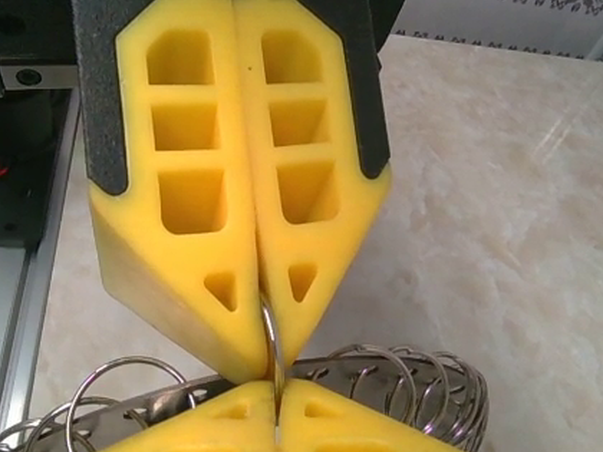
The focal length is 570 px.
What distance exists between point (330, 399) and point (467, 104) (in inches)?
23.65

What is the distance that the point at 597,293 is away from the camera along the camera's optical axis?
1.596 feet

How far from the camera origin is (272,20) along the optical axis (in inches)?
3.76

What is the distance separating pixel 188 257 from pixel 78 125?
1.406ft

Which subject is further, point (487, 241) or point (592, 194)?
point (592, 194)

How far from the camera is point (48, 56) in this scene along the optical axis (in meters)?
0.123

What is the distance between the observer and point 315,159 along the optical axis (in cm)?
9.5

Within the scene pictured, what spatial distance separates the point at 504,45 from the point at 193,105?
0.836 metres

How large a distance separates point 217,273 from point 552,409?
15.08 inches

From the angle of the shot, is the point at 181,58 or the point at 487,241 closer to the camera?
the point at 181,58

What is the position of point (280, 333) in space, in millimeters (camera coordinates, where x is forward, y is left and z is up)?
(89, 3, -17)

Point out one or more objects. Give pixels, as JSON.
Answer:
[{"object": "keyring", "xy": [391, 382]}]

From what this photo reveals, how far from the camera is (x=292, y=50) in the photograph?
100 millimetres

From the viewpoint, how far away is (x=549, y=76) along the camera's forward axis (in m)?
0.720

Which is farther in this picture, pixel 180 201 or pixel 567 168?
pixel 567 168

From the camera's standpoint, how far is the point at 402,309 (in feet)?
1.397

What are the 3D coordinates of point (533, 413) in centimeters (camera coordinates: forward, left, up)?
(39.5, -15.7, -12.7)

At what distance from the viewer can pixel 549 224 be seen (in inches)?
20.87
